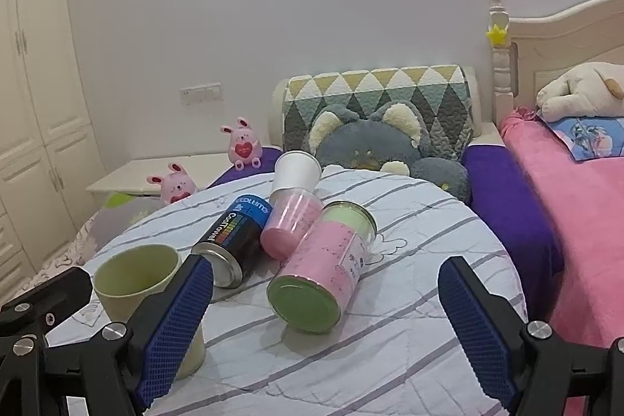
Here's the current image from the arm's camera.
[request] In the real world, how wide is the green-and-pink can at 312,291?
1: 1.6 cm 2: 11.4 cm 3: 5.9 cm 4: 3.1 cm
[reply] 3
[request] Need depth of the blue-black can at 230,245 from the camera.
1: 33.8 cm 2: 17.0 cm 3: 134.0 cm 4: 67.3 cm
[reply] 1
[request] Which is more close to camera, the white cup at 299,168 or the green-and-pink can at 312,291?
1: the white cup 2: the green-and-pink can
[reply] 2
